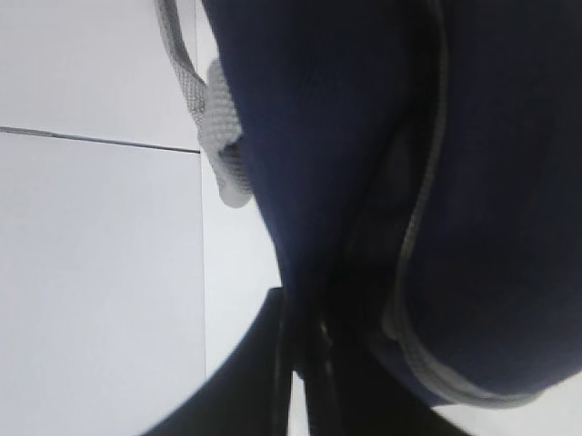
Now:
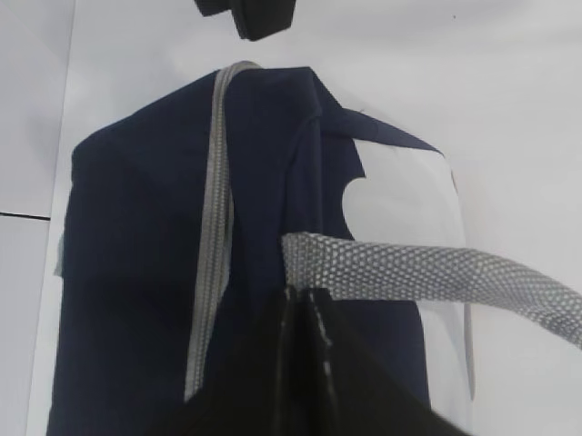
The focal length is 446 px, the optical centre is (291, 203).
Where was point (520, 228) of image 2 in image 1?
out of view
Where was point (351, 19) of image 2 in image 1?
out of view
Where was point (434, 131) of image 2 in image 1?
out of view
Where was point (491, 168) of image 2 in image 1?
out of view
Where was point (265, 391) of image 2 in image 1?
on the gripper
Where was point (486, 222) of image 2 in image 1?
out of view
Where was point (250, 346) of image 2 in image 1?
on the gripper
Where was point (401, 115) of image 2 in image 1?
out of view
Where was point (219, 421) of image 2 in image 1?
on the gripper
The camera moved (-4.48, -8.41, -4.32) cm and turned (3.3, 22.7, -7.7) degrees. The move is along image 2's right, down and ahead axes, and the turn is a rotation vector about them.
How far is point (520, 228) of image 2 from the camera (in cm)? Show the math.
Match in image 1: out of view, so can't triangulate
Depth by eye: about 29.8 cm
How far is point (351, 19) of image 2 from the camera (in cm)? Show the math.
Match in image 1: out of view, so can't triangulate
Depth by eye: about 37.2 cm
